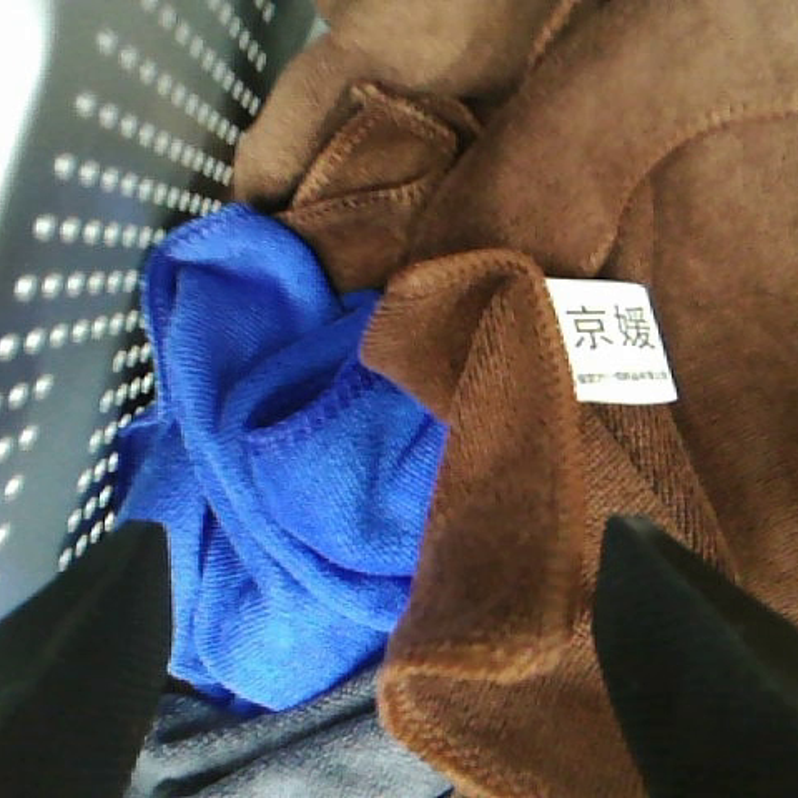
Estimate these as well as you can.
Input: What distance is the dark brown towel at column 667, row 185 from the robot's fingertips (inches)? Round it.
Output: about 4 inches
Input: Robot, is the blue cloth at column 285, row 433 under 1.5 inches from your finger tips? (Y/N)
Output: N
